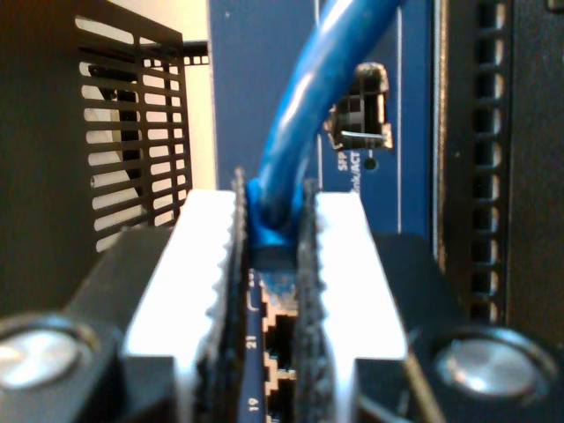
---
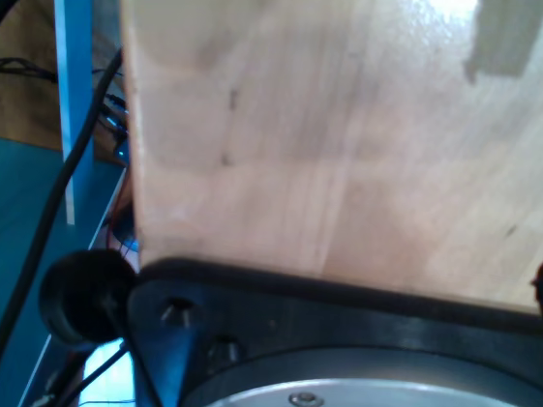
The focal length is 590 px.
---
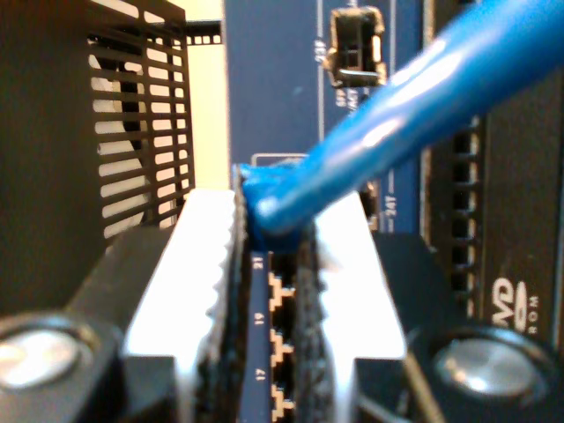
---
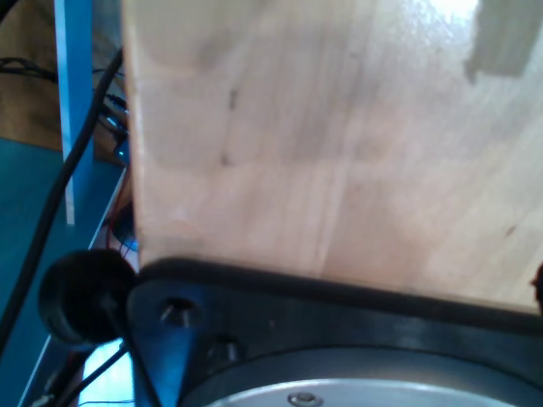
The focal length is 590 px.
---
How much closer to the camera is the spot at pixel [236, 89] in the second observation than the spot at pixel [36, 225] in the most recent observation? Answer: 91cm.
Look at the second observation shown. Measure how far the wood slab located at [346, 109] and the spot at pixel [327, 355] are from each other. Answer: About 6cm.
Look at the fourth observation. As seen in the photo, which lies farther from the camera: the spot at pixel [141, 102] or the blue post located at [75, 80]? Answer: The blue post located at [75, 80].
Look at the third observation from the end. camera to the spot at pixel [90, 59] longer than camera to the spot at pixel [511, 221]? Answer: Yes.
